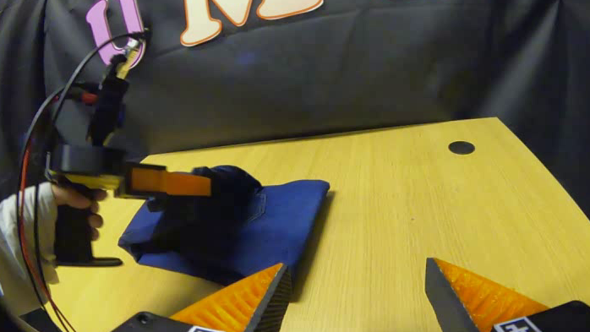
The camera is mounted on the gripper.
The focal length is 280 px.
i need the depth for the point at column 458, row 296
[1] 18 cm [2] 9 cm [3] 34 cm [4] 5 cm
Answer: 2
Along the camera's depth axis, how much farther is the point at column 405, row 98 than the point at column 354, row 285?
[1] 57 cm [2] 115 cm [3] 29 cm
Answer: 3
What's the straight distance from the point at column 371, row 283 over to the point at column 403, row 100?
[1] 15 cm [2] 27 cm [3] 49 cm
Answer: 3
